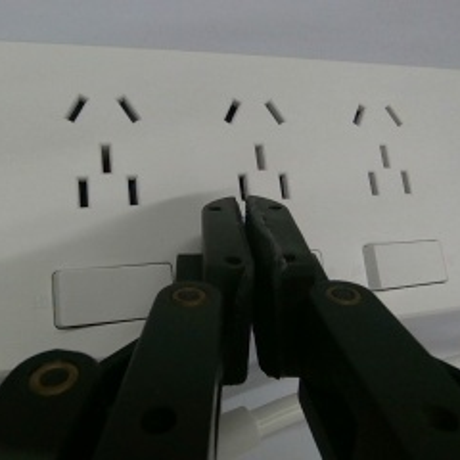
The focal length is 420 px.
How much jaw opening does the switch near column 403, row 263 require?
=> roughly 1.3 cm
How far back from the lens is the white power strip near column 73, row 144?
=> roughly 10.6 cm
